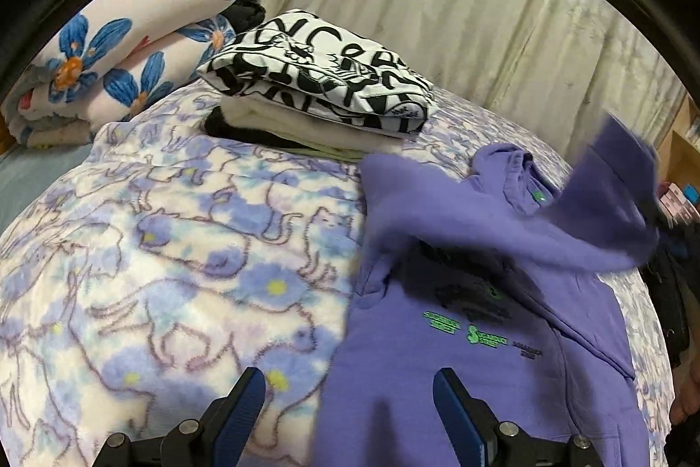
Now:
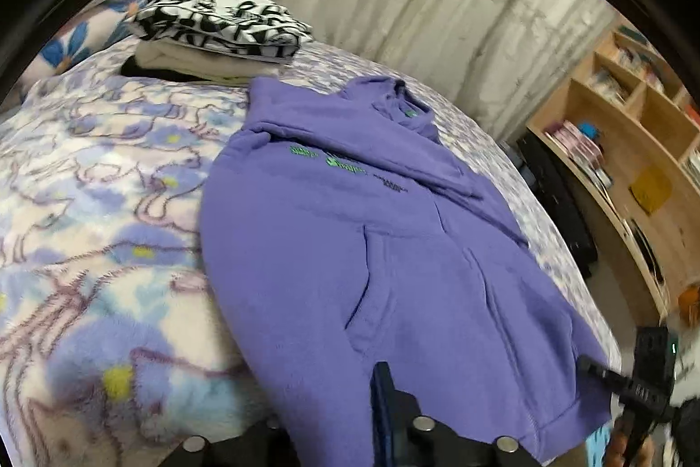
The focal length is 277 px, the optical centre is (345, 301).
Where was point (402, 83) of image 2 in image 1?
[528, 155]
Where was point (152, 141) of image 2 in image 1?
[248, 289]
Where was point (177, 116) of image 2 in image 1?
[279, 237]
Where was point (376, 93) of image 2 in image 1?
[505, 171]
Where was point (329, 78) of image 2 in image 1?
[452, 146]
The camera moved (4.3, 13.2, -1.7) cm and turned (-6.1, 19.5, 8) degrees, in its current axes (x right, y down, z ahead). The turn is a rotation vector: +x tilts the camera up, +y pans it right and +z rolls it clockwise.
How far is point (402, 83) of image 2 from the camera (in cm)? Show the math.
Match in image 1: (528, 155)
Lens distortion: too large to triangulate
Estimated depth ~ 50.8 cm
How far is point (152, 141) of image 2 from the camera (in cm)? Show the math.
Match in image 1: (248, 289)
Lens distortion: too large to triangulate
Estimated depth ~ 17.3 cm
